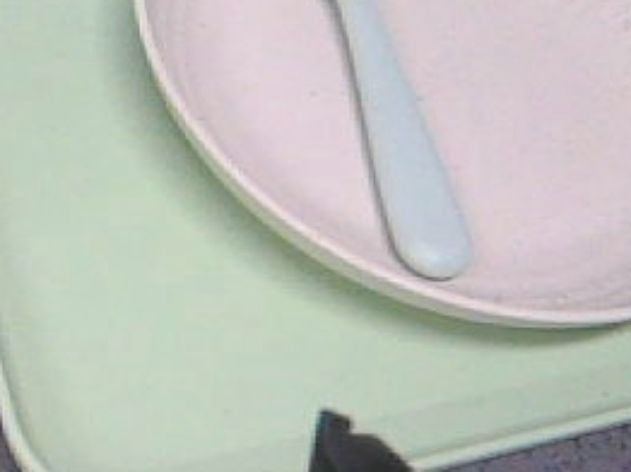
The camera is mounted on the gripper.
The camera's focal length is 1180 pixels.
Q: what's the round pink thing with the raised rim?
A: It's a plate or shallow dish, only partly in frame.
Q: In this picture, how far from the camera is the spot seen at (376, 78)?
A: 357 mm
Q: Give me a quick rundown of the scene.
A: A pink plate sits on a light green tray, with the pale blue handle of a utensil lying across it. The tray rests on a dark speckled surface. A black piece, probably part of the gripper, pokes in at the bottom edge.
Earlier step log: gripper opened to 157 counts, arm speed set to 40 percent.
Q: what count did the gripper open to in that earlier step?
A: It opened to 157 counts.
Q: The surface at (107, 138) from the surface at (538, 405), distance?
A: 137 mm
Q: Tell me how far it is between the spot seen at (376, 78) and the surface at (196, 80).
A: 54 mm
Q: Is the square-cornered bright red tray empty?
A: The tray isn't bright red or square-cornered; it's pale green with a rounded corner, and it has something on it.
